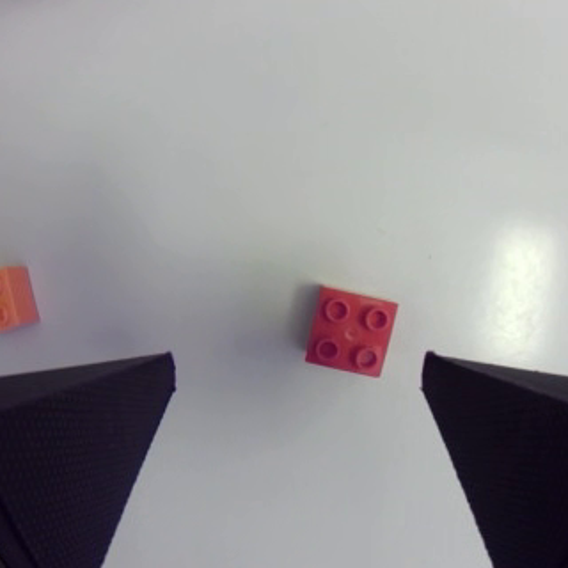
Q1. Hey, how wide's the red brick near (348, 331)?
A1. approx. 1.2 inches

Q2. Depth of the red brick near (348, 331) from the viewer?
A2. approx. 6.2 inches

